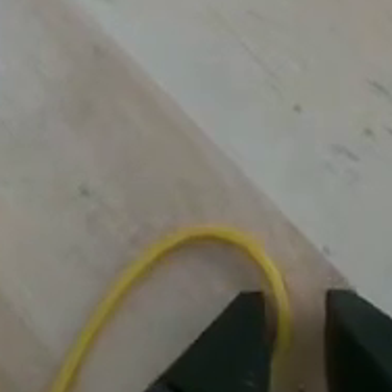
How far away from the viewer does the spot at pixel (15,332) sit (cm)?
Looks like 11.3 cm.

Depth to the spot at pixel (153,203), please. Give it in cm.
Somewhere near 11.5 cm.

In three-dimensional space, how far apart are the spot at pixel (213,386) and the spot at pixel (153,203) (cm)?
Roughly 4.8 cm in a straight line.

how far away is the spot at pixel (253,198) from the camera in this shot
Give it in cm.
I'd say 11.4 cm.

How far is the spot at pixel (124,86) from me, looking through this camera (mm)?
Its depth is about 121 mm.

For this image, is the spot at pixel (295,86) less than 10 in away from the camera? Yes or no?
yes

